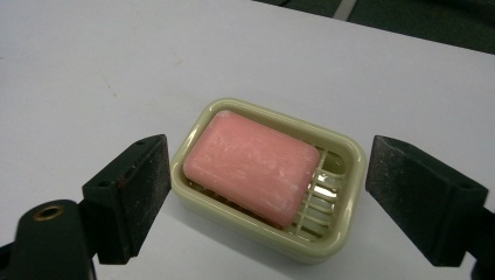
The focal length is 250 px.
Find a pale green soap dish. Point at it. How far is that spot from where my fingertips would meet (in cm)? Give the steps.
Where the fingertips would meet: pixel (267, 154), depth ≈ 11.2 cm
Pale green soap dish: pixel (313, 238), depth ≈ 15.9 cm
Forward = object depth − fingertip depth = 15.9 − 11.2 = 4.7 cm
Right of the fingertips ≈ 3.3 cm
Down from the fingertips ≈ 5.6 cm
Distance = √(forward² + right² + down²) = √(4.7² + 3.3² + 5.6²) = 8.0 cm
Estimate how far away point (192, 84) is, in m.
0.250
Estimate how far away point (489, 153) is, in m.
0.197
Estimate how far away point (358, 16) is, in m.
1.263
